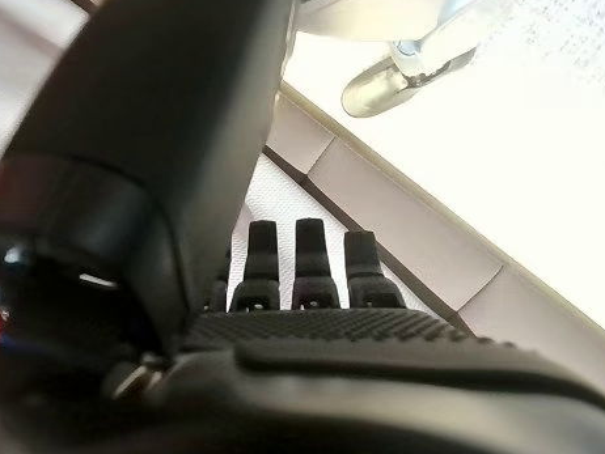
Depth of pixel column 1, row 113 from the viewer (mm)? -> About 368 mm from the camera.
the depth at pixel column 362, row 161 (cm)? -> Depth: 50.4 cm.
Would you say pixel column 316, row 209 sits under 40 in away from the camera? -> Yes.
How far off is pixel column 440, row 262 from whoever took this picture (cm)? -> Its depth is about 51.6 cm.
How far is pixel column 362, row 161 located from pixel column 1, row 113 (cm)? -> About 40.5 cm.
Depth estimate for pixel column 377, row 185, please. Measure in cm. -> The depth is 50.7 cm.
